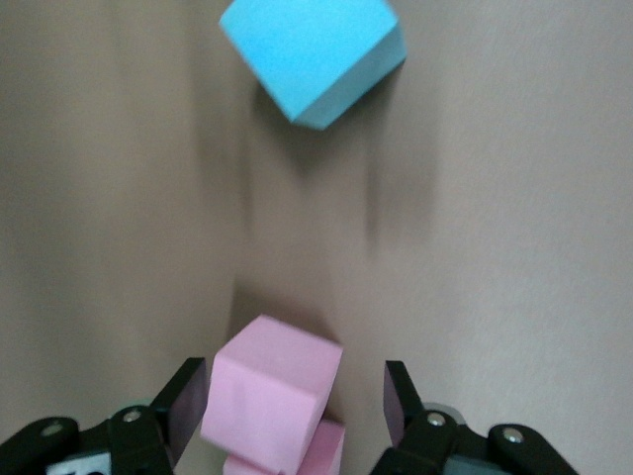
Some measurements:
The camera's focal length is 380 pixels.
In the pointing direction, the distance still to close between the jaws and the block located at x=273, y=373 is 2 inches.
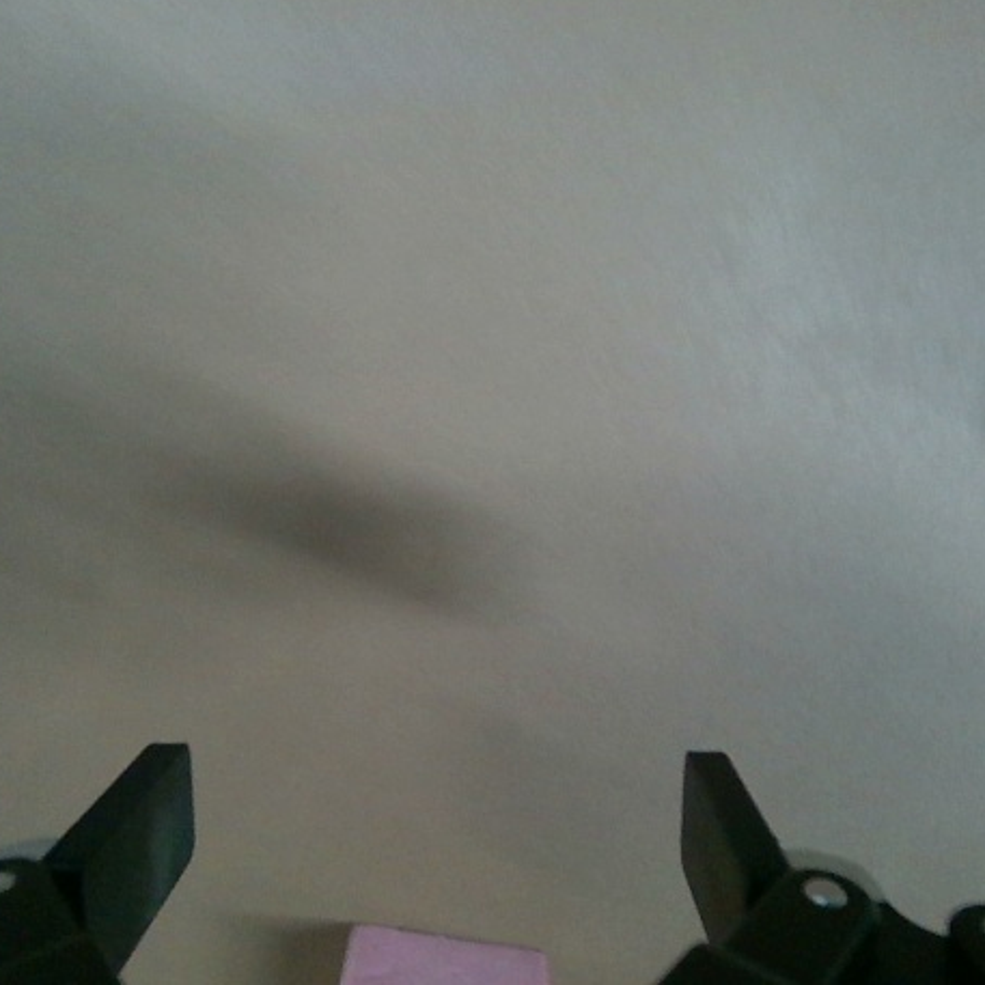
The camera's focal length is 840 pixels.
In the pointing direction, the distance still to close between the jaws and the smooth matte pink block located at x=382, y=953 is 3 inches.
